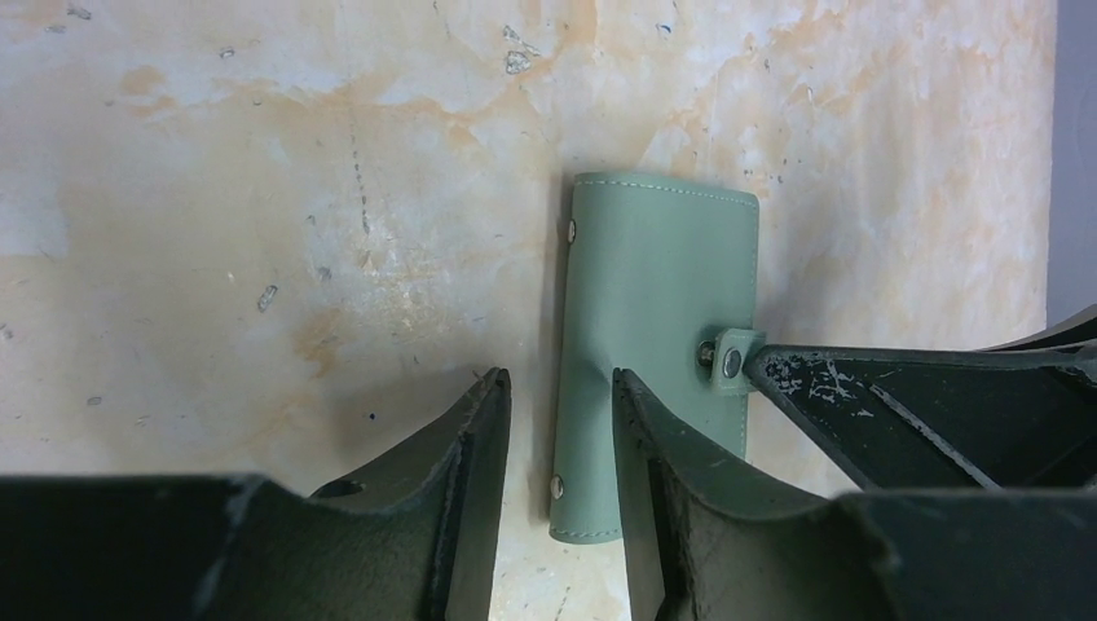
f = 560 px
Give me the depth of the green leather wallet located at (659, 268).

16.3 cm

